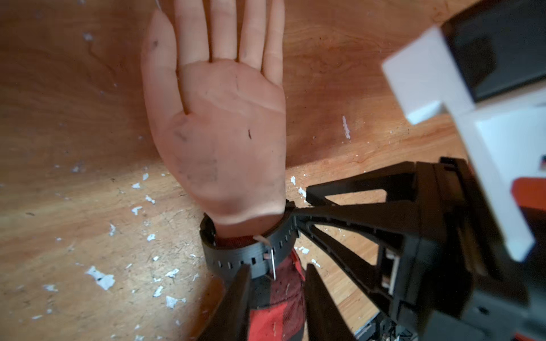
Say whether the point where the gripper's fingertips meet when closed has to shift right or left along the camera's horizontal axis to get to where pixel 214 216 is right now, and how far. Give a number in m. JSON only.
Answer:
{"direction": "left", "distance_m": 0.040}

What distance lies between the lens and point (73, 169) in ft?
0.39

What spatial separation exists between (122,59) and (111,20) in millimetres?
21

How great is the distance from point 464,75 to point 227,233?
0.457 ft

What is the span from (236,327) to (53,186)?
0.14 m

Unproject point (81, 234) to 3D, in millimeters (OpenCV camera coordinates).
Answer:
(-129, 43, 126)

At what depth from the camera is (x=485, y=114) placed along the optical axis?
6.9 cm

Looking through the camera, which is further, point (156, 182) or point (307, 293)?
point (156, 182)

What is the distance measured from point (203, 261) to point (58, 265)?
91 mm

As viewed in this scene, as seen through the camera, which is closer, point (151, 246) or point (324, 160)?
point (151, 246)

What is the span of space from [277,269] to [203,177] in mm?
77

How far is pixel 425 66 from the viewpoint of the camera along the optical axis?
0.251 feet

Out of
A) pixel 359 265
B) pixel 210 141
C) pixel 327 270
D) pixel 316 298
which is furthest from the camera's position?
pixel 327 270

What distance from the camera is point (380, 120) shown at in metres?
0.26

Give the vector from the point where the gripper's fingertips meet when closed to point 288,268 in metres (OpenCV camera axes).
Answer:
(0.009, 0.019, 0.042)

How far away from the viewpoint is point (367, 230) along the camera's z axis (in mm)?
113

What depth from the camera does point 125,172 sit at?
13.3 centimetres

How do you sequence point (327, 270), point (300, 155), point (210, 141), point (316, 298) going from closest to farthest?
point (316, 298) < point (210, 141) < point (300, 155) < point (327, 270)

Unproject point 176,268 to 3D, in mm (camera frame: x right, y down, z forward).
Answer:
(-83, 80, 158)

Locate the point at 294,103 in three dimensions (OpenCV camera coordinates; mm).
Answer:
(18, -58, 192)

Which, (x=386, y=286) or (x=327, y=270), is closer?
(x=386, y=286)

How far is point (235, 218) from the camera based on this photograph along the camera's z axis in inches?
4.94

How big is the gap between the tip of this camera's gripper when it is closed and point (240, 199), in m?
0.05

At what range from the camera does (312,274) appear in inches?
3.26

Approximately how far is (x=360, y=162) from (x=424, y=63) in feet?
0.61

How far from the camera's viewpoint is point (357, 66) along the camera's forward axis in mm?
228

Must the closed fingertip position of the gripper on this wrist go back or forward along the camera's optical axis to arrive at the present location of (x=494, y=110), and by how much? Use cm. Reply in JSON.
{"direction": "back", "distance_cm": 2.7}
